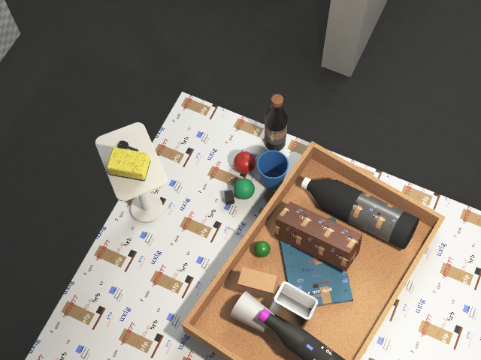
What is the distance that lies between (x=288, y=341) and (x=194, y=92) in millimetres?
1677

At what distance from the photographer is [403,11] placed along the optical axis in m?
3.369

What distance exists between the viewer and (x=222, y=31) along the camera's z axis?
3337mm

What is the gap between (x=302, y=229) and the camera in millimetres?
1846

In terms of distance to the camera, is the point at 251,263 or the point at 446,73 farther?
the point at 446,73

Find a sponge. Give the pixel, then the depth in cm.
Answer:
(128, 163), 167.7 cm

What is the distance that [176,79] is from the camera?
3.233 metres

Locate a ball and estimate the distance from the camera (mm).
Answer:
[243,188], 1948 mm

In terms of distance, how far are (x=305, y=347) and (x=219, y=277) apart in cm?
27.1

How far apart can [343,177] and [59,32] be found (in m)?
1.855

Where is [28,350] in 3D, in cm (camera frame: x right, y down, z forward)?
(-78.9, 63.5, 274.0)

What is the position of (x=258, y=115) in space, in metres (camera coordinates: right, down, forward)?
(0.079, -0.278, 3.151)

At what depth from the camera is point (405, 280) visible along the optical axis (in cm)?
181.4

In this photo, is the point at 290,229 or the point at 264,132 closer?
the point at 290,229

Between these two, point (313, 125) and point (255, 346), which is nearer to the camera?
point (255, 346)

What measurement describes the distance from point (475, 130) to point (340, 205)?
144.9 cm

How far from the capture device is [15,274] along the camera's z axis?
286.5 centimetres

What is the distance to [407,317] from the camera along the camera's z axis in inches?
72.85

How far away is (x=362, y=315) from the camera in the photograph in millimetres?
1852
